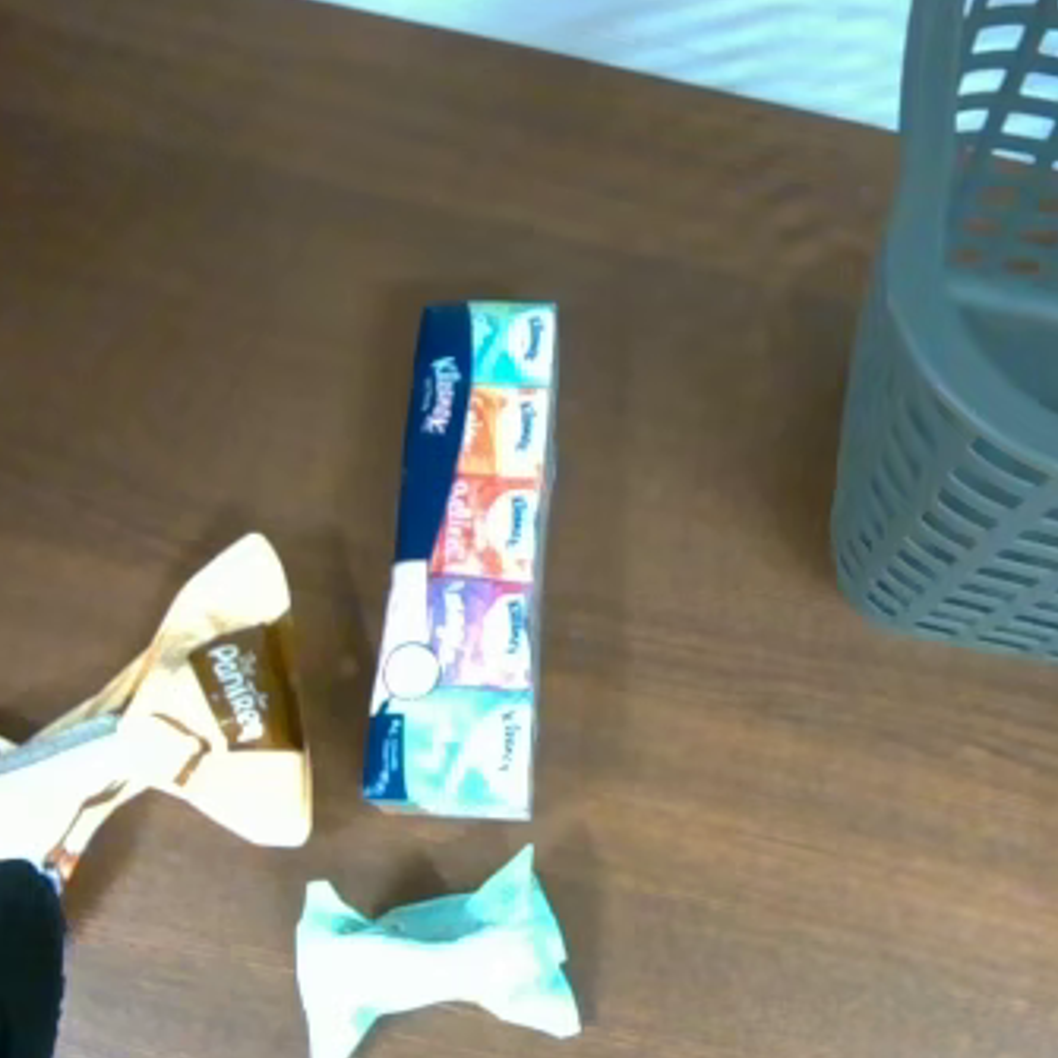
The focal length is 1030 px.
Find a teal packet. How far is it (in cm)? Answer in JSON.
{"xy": [462, 949], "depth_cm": 43.3}
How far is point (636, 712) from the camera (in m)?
0.530
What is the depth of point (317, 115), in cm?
66.5
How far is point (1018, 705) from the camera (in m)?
0.546
